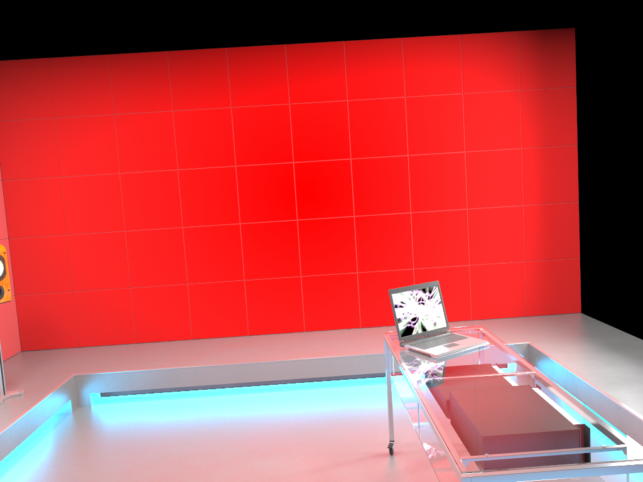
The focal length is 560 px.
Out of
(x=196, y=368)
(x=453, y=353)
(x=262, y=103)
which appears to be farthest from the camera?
(x=262, y=103)

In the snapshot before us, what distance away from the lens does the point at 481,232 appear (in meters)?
4.92

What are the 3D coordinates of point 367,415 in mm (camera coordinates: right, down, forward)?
(303, 1150, 3662)

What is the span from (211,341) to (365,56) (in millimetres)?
2790

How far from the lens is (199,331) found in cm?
493

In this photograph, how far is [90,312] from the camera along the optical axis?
4884 millimetres

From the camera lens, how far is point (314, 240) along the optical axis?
4.89 metres

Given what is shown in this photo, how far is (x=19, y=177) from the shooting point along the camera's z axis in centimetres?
477

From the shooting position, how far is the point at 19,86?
470 cm

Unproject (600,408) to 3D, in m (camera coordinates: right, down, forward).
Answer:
(1.60, 0.96, 3.19)

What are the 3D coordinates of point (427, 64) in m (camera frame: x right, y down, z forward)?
(0.91, -1.52, 4.78)

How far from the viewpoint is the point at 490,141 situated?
4.86 meters

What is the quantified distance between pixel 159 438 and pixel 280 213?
2.11 meters

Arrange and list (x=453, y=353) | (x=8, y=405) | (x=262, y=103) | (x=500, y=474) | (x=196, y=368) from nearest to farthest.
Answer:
1. (x=500, y=474)
2. (x=453, y=353)
3. (x=8, y=405)
4. (x=196, y=368)
5. (x=262, y=103)

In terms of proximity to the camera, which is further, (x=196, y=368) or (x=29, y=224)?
(x=29, y=224)

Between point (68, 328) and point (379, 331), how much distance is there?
2724 mm

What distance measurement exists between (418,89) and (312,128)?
38.4 inches

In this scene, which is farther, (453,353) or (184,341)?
(184,341)

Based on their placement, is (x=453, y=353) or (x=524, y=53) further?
(x=524, y=53)

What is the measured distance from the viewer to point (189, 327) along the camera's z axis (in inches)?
194

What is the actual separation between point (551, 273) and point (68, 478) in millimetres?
4072

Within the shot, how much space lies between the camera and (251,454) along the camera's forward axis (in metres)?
3.22

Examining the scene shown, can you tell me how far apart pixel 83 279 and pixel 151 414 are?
1558mm
